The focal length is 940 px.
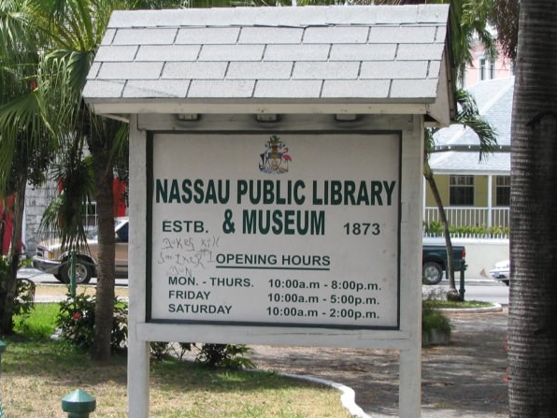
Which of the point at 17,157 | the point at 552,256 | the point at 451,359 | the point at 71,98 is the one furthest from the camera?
the point at 451,359

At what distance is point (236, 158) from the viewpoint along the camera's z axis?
17.3 ft

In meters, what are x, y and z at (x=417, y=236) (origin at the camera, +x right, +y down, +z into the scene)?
(0.75, 0.15, 5.08)

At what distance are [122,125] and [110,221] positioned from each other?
1.46 m

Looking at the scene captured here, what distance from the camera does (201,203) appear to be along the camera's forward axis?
208 inches

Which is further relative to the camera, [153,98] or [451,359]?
[451,359]

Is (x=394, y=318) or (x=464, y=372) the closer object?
(x=394, y=318)

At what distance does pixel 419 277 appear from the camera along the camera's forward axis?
509 cm

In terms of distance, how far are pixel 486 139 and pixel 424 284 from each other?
24.0 ft

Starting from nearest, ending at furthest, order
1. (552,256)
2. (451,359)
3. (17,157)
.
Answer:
(552,256), (17,157), (451,359)

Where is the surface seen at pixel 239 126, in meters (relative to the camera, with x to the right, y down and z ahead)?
(-0.22, -0.46, 5.26)

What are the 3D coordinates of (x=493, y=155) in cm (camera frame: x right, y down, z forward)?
(785, -194, 3452)

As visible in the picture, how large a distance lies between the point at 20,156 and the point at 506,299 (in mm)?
15780

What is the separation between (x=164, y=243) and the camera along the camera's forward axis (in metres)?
5.31

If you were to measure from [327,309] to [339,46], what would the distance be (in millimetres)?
1423

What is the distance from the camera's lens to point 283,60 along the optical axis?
5025 mm

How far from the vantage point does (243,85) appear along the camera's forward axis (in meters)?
4.93

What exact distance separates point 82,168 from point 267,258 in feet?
25.0

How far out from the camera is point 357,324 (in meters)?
5.12

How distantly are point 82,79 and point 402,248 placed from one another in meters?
5.59

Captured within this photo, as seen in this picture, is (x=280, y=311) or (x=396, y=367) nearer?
(x=280, y=311)

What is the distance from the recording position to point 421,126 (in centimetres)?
511

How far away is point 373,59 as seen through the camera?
4948 mm
